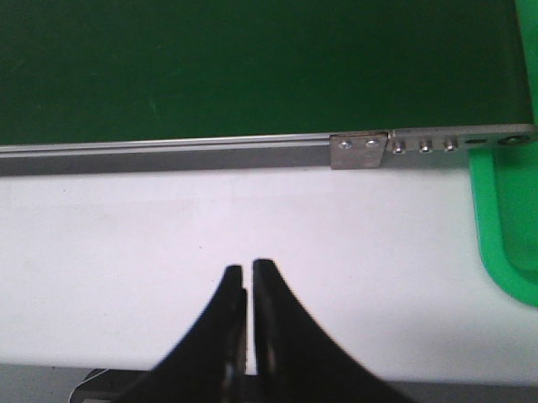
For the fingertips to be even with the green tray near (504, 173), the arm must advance 18.7 cm.
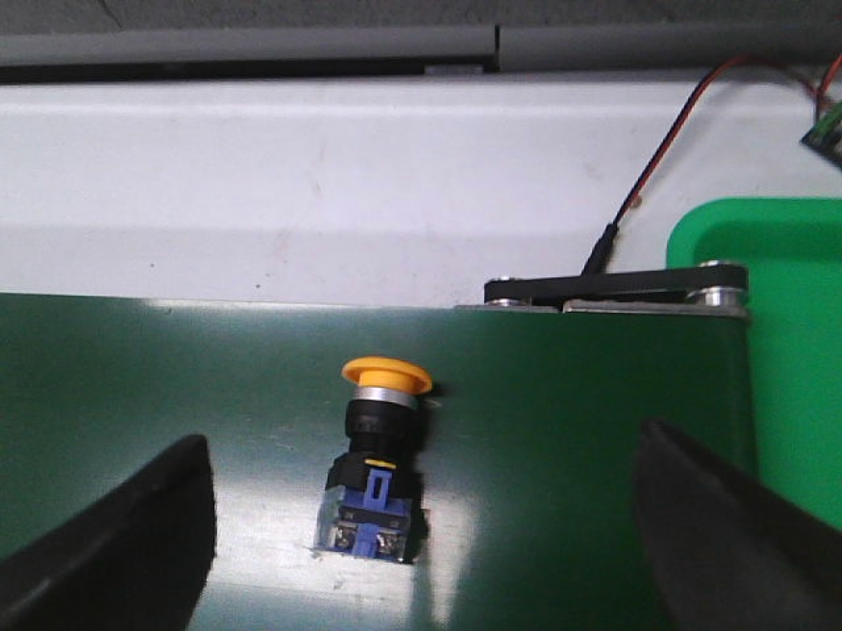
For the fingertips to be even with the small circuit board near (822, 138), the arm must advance 28.2 cm.
